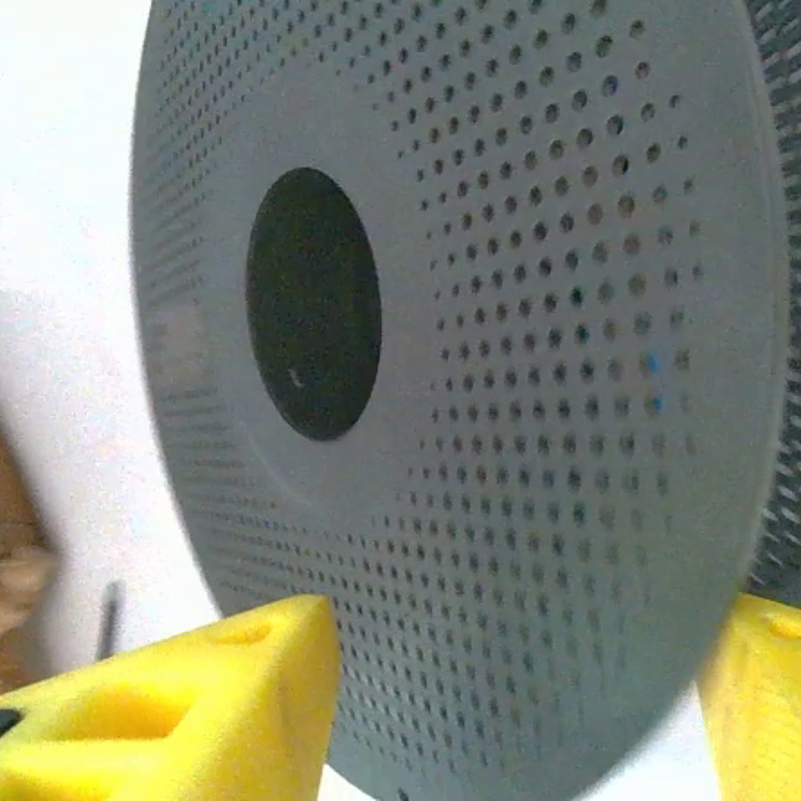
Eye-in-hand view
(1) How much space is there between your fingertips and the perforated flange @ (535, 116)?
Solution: ~6.8 centimeters
